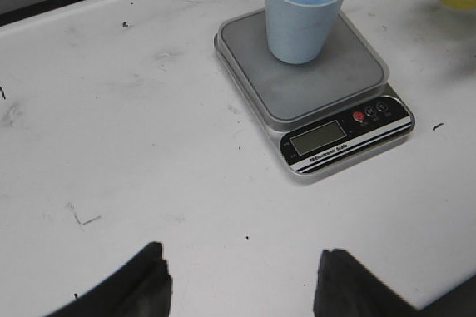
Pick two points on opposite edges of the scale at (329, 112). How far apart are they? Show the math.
Actual span ≈ 14.7 cm
Opposite edges: (256, 117), (370, 47)
Span in the image = √((370 - 256)² + (117 - 47)²) = 134 px
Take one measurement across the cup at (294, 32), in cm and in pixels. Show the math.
Actual span ≈ 5.9 cm
Opposite edges: (267, 32), (329, 32)
Span in the image = 329 - 267 = 62 px
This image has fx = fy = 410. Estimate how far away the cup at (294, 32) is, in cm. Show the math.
Depth = focal length · actual span / span in the image = 410 · 5.9 / 62 = 39.0 cm
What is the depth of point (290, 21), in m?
0.361
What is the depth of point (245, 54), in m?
0.423
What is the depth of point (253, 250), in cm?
36.8
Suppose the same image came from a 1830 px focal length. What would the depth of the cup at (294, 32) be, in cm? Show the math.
Depth = focal length · actual span / span in the image = 1830 · 5.9 / 62 = 174.1 cm
